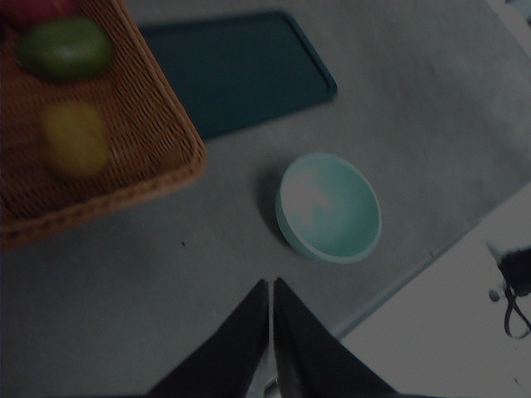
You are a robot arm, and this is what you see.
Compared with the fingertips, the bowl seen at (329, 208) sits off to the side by 3 inches right.
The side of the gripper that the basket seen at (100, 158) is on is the left.
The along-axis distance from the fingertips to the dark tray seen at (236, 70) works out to 16 inches.
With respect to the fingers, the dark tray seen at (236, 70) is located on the left.
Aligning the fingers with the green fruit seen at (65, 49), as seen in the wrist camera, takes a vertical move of 3 inches up.
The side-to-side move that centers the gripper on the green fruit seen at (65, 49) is 7 inches left.
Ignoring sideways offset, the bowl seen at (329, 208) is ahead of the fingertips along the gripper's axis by 13 inches.
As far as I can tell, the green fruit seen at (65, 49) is 13 inches from the camera.
